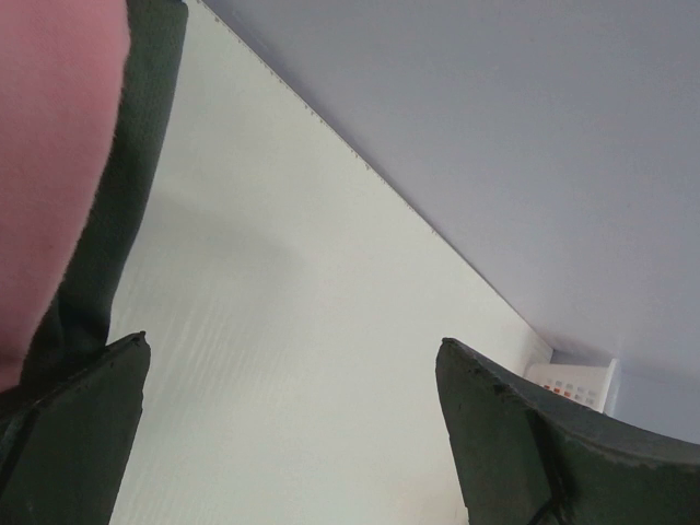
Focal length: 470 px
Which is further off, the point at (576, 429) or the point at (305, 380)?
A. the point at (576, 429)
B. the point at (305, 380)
B
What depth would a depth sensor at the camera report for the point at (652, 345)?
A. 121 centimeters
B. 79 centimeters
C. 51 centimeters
C
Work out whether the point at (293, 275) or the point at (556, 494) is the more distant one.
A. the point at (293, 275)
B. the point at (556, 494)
A
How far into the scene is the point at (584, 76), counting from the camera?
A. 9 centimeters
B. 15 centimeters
B
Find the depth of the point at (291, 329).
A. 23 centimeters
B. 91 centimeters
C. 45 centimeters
A
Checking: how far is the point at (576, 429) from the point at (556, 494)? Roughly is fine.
1 centimeter
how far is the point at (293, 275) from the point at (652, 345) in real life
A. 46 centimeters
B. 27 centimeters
A
